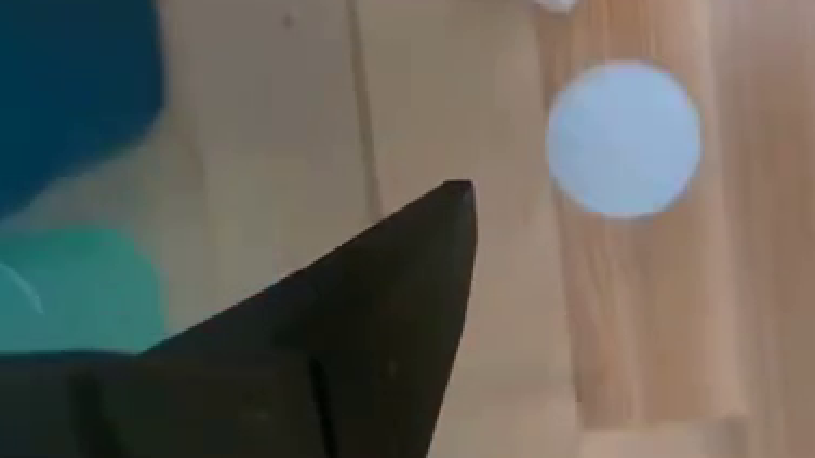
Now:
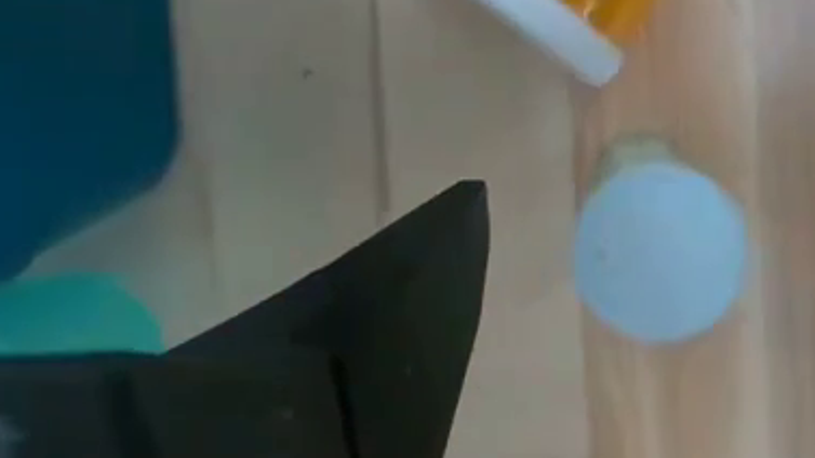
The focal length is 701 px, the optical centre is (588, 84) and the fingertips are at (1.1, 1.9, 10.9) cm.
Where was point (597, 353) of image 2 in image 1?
[573, 258]
